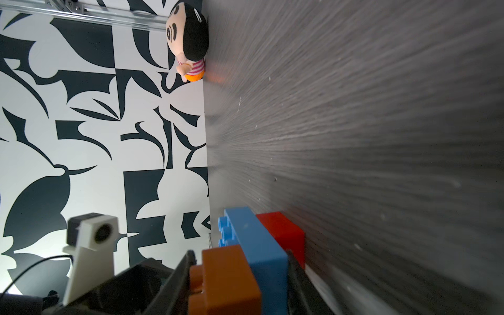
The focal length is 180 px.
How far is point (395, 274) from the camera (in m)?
0.056
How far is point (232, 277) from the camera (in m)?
0.067
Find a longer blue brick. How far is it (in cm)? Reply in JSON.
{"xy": [256, 245], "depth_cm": 8.6}
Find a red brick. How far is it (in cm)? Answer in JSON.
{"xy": [283, 232], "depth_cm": 10.2}
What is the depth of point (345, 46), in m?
0.067
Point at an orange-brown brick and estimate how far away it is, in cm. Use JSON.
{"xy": [226, 281], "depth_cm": 6.6}
